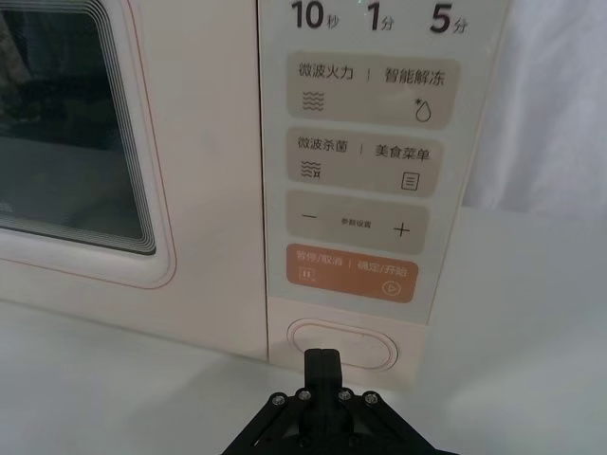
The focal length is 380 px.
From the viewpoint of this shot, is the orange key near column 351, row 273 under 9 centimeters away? no
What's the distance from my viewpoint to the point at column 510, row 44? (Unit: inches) 16.1
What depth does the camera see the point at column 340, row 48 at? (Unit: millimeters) 123
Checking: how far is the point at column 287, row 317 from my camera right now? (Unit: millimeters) 192
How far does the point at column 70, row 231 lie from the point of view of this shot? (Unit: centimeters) 21.2
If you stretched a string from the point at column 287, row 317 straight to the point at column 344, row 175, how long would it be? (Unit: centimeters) 8.4
